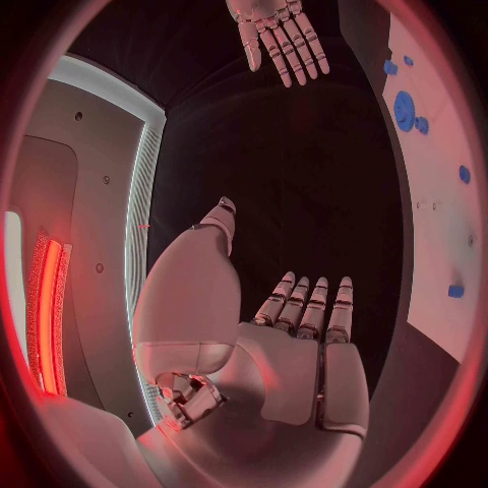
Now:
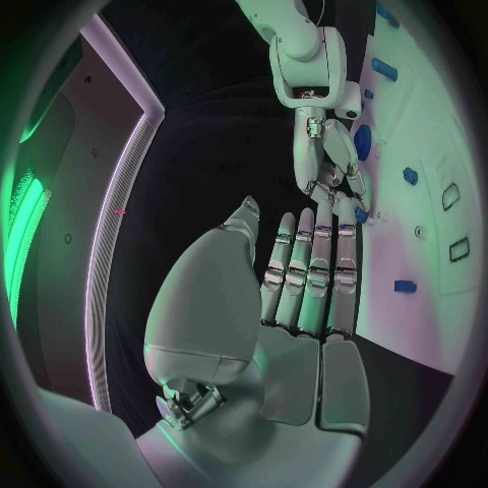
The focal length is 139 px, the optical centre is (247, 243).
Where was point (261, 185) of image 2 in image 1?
[288, 163]
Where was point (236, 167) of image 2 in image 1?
[256, 149]
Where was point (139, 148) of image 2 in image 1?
[149, 158]
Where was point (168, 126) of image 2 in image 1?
[172, 127]
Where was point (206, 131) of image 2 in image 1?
[214, 119]
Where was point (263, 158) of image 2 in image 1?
[284, 132]
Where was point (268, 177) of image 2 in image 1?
[294, 153]
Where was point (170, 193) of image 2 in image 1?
[191, 194]
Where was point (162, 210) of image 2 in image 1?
[186, 214]
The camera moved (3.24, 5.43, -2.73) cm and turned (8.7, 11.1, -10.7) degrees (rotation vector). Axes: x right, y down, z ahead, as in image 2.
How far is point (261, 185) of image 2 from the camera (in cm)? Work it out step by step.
Match in image 1: (288, 163)
Lens distortion: too large to triangulate
Estimated depth ≈ 57.3 cm
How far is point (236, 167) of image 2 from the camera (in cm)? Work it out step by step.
Match in image 1: (256, 149)
Lens distortion: too large to triangulate
Estimated depth ≈ 63.5 cm
